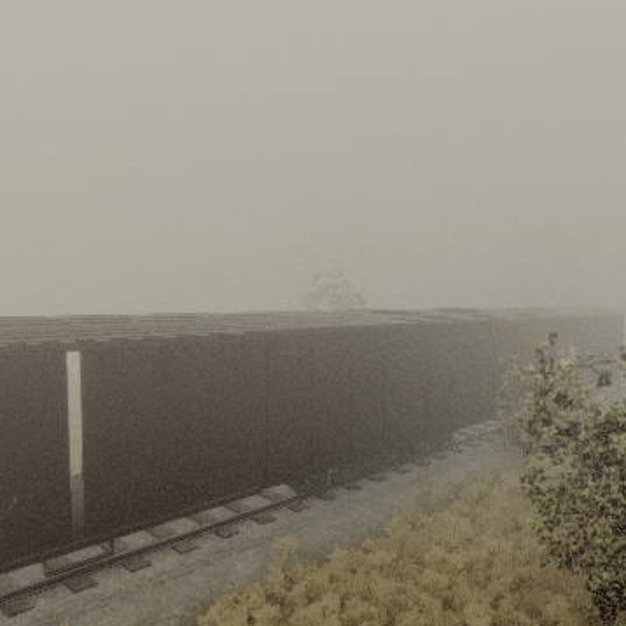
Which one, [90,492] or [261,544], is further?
[261,544]

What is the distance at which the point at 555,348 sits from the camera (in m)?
22.4

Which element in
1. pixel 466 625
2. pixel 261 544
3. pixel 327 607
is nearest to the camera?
pixel 466 625

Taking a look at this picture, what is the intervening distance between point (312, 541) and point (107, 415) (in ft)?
18.5

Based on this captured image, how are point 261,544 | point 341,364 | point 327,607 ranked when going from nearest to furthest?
point 327,607, point 261,544, point 341,364

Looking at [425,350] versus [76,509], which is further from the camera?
[425,350]

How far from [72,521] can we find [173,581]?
7.40 feet

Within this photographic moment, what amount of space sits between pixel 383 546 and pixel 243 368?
5477mm

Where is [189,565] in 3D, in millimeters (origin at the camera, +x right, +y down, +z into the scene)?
(-2494, 5315, 11997)

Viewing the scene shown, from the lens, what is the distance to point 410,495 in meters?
15.7

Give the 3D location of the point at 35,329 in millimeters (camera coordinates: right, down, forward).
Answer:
(-4618, 337, 10498)

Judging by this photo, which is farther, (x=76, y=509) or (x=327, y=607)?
(x=76, y=509)

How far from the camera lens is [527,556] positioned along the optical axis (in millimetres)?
12251

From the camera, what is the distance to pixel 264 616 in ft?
34.3

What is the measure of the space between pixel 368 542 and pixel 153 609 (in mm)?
4932

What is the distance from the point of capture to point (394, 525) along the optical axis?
1392 centimetres

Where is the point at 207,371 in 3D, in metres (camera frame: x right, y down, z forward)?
(-2.06, 1.24, 11.87)

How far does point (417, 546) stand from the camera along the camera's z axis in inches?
522

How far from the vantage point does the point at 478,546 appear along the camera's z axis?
12938 mm

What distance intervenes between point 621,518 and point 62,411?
9447mm

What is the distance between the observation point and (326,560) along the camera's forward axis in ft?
41.4

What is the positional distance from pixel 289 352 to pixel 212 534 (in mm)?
4578
